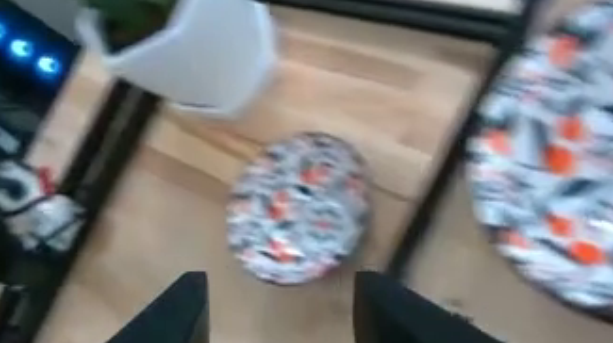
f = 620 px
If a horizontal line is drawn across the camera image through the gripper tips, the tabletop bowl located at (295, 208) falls above it.
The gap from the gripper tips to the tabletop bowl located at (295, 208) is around 0.41 m.
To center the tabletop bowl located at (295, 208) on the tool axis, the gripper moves 0.04 m to the right and 0.13 m down.
